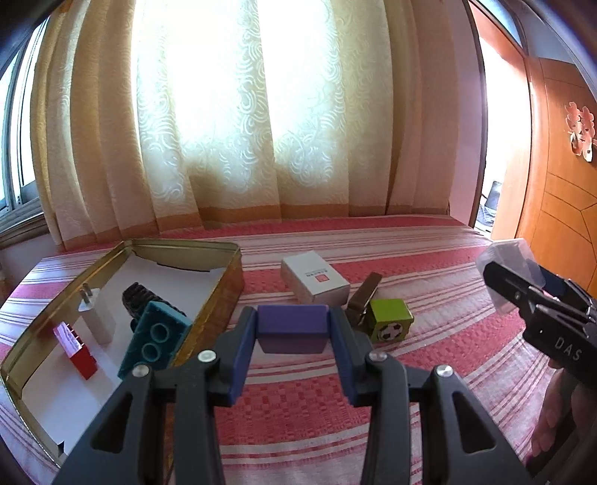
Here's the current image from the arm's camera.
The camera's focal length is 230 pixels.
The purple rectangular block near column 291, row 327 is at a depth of 105 millimeters.
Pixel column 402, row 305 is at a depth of 200 millimeters.
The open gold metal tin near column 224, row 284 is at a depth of 209 millimeters.
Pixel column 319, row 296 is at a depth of 199 millimeters.
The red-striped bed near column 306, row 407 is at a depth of 143 millimeters.
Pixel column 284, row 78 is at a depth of 325 millimeters.
